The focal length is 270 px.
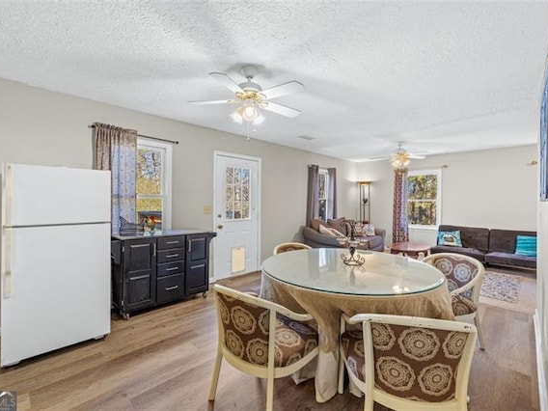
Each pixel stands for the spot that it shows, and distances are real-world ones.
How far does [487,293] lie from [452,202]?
10.2ft

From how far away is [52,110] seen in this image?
294cm

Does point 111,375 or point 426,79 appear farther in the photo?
point 426,79

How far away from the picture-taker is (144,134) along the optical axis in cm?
368

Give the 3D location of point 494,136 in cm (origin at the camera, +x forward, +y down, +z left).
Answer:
(500, -122, -389)

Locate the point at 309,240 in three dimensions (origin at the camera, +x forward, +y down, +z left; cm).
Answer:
(610, 78, -77)

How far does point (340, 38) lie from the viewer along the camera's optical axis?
2009 mm

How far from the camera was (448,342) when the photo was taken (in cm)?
128

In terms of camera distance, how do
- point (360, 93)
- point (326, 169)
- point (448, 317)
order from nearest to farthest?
point (448, 317)
point (360, 93)
point (326, 169)

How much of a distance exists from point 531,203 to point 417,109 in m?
4.18

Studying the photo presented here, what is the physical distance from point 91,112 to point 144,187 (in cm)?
109

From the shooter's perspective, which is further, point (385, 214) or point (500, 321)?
point (385, 214)

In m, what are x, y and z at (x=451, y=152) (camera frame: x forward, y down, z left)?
(6.63, -1.24, -4.17)

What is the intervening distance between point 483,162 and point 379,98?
4.59 metres

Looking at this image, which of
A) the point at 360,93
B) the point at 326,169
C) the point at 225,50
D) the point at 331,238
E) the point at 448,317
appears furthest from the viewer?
the point at 326,169

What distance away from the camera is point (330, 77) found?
2650mm

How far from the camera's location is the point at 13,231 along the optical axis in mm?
2118

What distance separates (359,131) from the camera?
470 centimetres

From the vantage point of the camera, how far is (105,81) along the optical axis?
2.72 meters

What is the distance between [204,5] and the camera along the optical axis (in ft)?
5.46

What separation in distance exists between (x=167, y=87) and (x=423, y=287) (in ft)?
9.62

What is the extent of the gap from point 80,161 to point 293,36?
2761 mm

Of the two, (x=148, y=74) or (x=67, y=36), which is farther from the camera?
(x=148, y=74)
